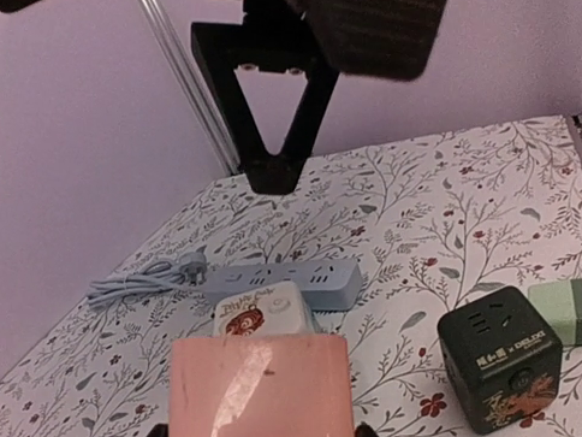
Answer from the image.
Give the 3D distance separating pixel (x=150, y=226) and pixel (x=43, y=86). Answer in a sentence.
The real-world distance between pixel (x=150, y=226) and pixel (x=43, y=86) is approximately 13.1 inches.
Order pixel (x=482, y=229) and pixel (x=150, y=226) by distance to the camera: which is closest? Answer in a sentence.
Comparing how far pixel (x=482, y=229) and pixel (x=150, y=226) are from the camera, the nearer is pixel (x=482, y=229).
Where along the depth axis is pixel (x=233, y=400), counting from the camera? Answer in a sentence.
The z-distance from the camera to pixel (x=233, y=400) is 3.1 inches.
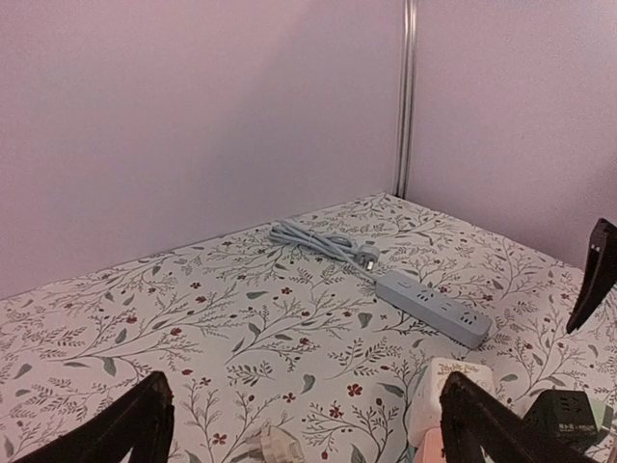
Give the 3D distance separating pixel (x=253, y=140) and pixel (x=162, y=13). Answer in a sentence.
The real-world distance between pixel (x=253, y=140) and pixel (x=162, y=13) is approximately 11.7 inches.
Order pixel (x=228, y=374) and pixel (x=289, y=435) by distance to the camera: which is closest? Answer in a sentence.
Comparing how far pixel (x=228, y=374) and pixel (x=289, y=435) are from the camera, the nearer is pixel (x=289, y=435).
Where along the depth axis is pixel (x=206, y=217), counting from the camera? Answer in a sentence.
The z-distance from the camera to pixel (x=206, y=217) is 24.4 inches.
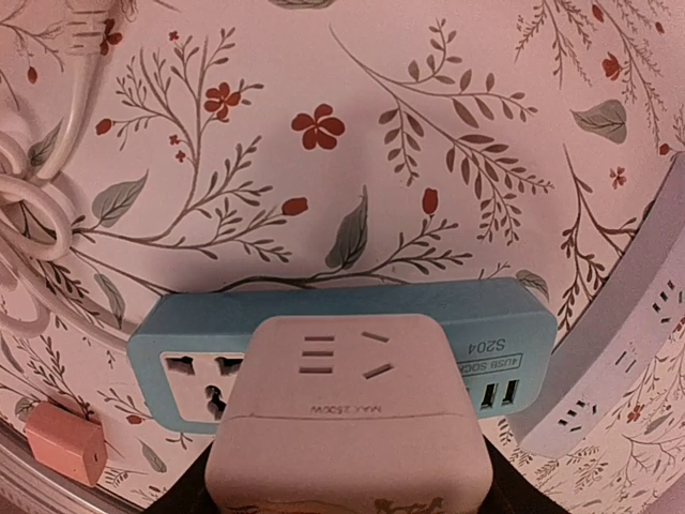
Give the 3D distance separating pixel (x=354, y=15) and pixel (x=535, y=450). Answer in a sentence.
The real-world distance between pixel (x=354, y=15) and pixel (x=535, y=450) is approximately 8.1 inches.
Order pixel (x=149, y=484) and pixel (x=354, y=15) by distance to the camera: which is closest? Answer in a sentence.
Comparing how far pixel (x=149, y=484) and pixel (x=354, y=15) are from the camera, the nearer is pixel (x=354, y=15).
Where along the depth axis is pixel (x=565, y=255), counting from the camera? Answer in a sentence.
The z-distance from the camera to pixel (x=565, y=255) is 5.6 inches.
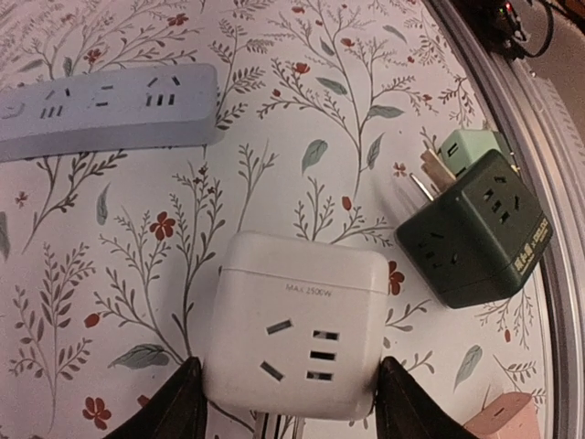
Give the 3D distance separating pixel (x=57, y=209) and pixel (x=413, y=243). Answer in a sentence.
The real-world distance between pixel (x=57, y=209) and pixel (x=413, y=243) is approximately 7.9 inches.
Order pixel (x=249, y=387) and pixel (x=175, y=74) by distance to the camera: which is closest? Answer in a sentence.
Comparing how far pixel (x=249, y=387) and pixel (x=175, y=74) are from the camera, the nearer is pixel (x=249, y=387).
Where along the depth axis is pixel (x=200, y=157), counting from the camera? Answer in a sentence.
The z-distance from the camera to pixel (x=200, y=157) is 6.7 inches.
